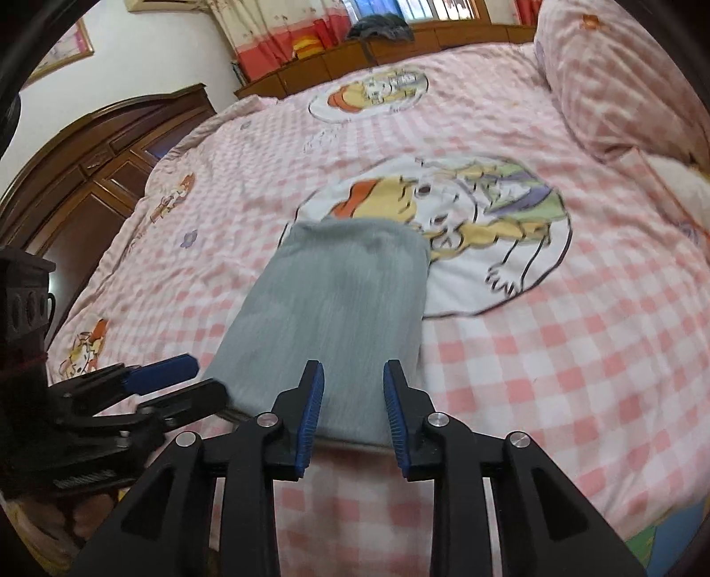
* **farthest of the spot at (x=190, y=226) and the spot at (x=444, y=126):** The spot at (x=190, y=226).
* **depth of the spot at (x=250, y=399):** 16.2 centimetres.
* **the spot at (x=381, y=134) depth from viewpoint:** 45.7 centimetres.
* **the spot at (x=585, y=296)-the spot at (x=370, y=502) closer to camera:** The spot at (x=370, y=502).
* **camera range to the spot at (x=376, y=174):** 34.8 centimetres.
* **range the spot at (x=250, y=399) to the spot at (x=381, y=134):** 49.7 centimetres.
